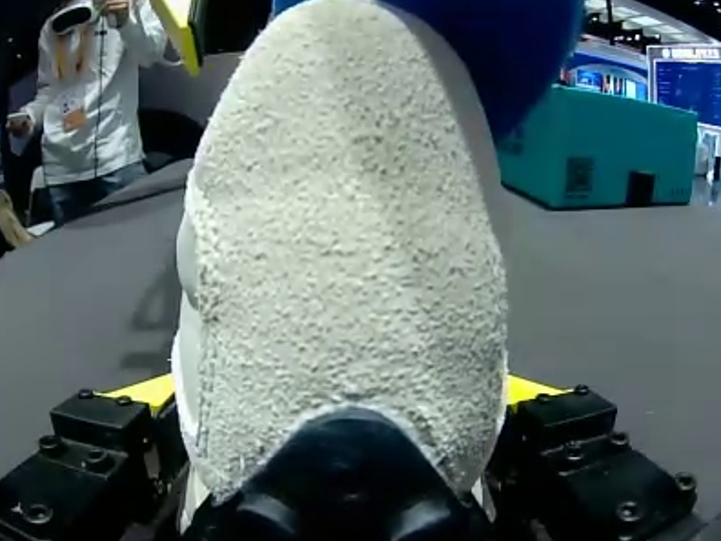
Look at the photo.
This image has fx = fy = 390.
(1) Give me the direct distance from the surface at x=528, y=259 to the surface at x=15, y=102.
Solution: 345.5 cm.
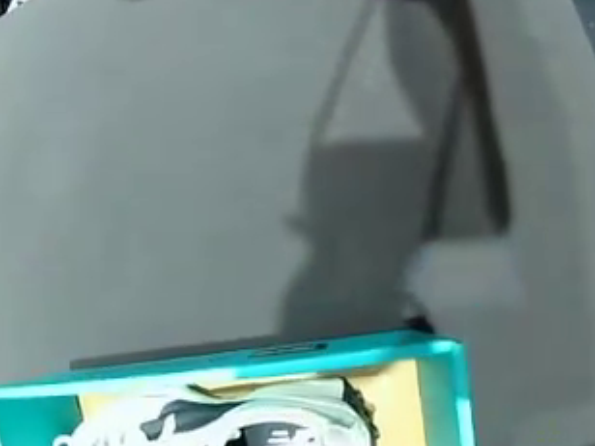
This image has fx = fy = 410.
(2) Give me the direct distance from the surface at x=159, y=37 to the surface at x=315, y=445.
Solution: 48.2 cm.
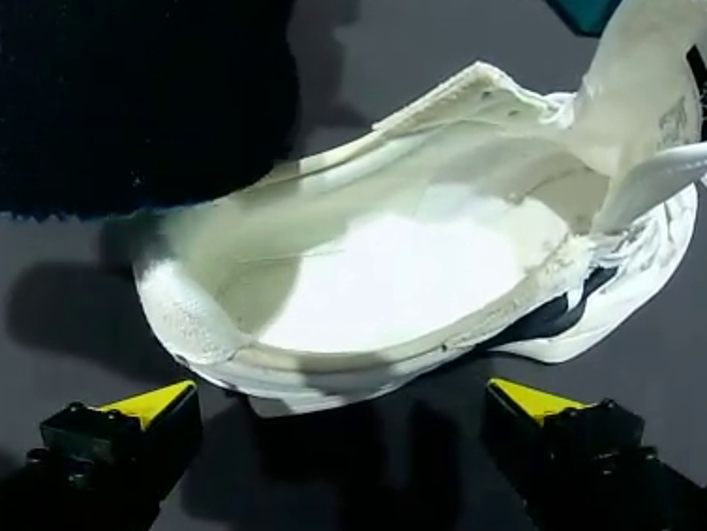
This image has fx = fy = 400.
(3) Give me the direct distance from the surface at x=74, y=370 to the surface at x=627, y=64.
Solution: 29.9 cm.
